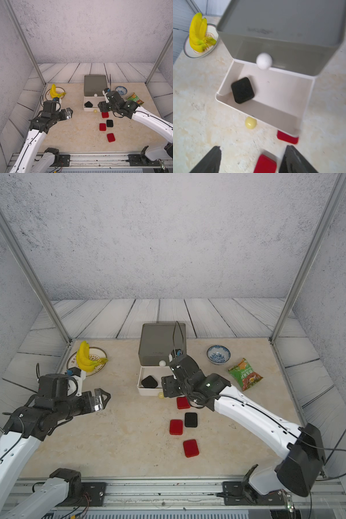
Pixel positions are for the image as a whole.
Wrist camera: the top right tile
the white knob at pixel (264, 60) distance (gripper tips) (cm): 12.7
